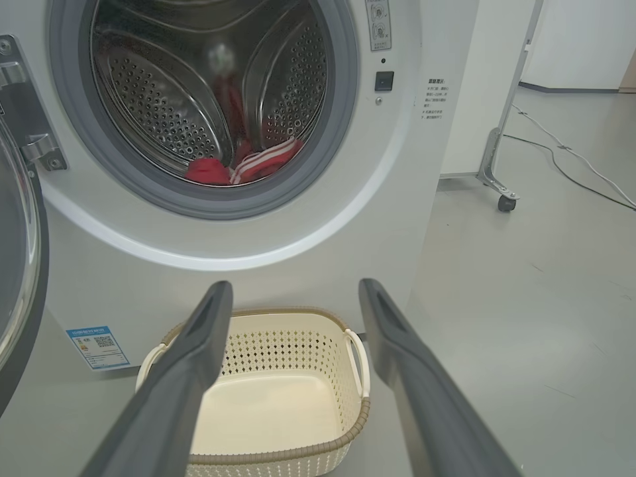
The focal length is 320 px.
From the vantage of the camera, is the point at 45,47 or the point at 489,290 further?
the point at 489,290

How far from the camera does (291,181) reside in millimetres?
412

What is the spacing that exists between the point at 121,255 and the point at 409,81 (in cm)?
40.4

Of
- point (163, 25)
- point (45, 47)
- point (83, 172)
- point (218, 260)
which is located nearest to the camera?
point (45, 47)

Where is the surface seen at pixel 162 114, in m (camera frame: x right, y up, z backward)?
(-0.324, 0.257, -0.660)

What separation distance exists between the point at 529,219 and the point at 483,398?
0.719 meters

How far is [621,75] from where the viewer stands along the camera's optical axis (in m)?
2.789

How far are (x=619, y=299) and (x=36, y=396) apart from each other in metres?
1.195

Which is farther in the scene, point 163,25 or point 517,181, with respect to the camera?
point 517,181

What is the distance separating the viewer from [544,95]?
2.683 meters

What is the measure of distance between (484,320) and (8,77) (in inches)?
32.19

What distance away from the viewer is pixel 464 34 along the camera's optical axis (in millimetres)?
355

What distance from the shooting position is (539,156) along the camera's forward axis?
152.4 centimetres

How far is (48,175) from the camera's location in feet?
1.120

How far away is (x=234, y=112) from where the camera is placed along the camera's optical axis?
2.195 feet

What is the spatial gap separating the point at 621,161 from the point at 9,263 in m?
2.076

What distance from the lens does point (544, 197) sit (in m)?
1.181

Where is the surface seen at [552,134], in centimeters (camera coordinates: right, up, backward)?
(121.9, 54.2, -178.2)

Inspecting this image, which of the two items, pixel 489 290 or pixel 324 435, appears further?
pixel 489 290

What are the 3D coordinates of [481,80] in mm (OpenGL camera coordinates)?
(469, 454, -982)

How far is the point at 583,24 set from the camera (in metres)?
2.497

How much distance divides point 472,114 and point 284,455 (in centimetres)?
106.7

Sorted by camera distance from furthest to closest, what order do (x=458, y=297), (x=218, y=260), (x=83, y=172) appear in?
(x=458, y=297) > (x=218, y=260) > (x=83, y=172)
